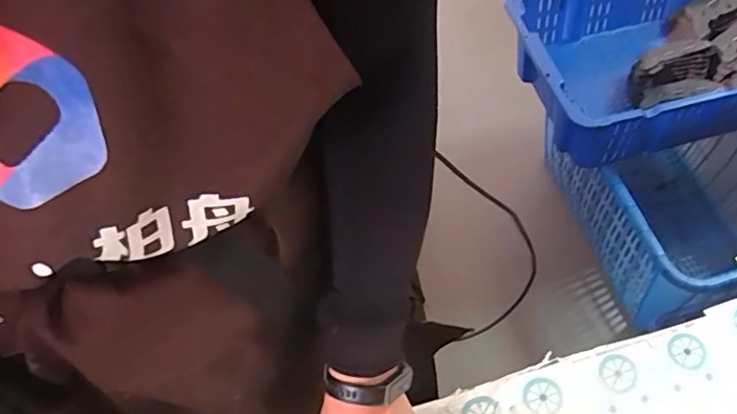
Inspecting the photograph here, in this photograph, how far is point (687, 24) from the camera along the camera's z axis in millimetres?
1312

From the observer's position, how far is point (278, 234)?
0.400 m

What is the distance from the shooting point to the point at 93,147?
0.823 feet

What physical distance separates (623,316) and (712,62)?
0.647 m

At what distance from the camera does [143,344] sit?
38.3 centimetres

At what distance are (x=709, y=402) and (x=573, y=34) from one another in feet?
3.543

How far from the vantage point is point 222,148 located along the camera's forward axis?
279mm

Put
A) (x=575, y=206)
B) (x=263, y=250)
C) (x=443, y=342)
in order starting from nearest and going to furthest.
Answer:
1. (x=263, y=250)
2. (x=443, y=342)
3. (x=575, y=206)

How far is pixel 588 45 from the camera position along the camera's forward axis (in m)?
1.356

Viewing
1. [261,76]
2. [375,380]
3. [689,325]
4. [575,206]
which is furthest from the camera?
[575,206]

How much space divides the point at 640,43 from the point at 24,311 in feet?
4.493

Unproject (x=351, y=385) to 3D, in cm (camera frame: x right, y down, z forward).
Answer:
(-1.1, 13.9, 44.0)

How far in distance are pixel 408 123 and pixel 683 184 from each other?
136.4cm

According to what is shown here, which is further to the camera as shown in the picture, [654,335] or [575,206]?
[575,206]

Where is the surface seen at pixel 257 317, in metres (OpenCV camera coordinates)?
(-0.074, 0.077, 0.405)

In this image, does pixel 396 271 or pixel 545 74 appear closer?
pixel 396 271

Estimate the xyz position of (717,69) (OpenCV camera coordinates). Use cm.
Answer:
(80.4, -32.0, 119.7)

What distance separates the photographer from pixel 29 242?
268 mm

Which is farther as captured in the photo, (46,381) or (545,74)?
(545,74)

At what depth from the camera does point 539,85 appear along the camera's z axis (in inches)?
47.30

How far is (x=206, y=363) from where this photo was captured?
0.405 meters

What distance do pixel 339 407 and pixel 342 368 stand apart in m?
0.030

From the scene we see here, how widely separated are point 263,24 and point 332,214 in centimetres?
22.2
